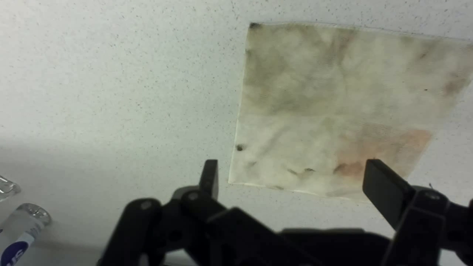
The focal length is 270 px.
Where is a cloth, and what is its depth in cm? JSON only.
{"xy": [332, 92], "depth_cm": 37.7}
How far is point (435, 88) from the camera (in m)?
0.358
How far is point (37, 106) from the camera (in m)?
0.460
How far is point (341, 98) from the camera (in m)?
0.380
